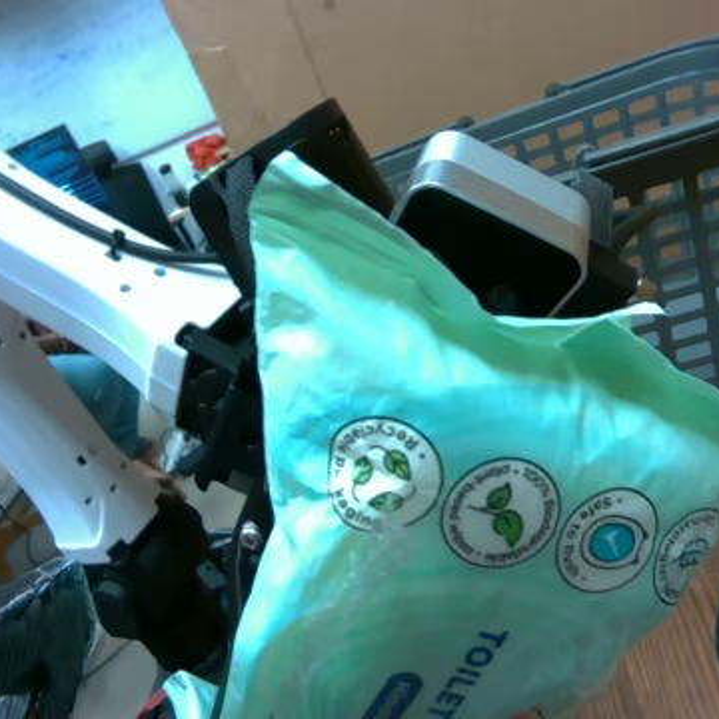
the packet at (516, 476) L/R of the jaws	Right.
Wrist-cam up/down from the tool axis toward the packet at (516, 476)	Up.
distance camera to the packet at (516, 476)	76 millimetres.
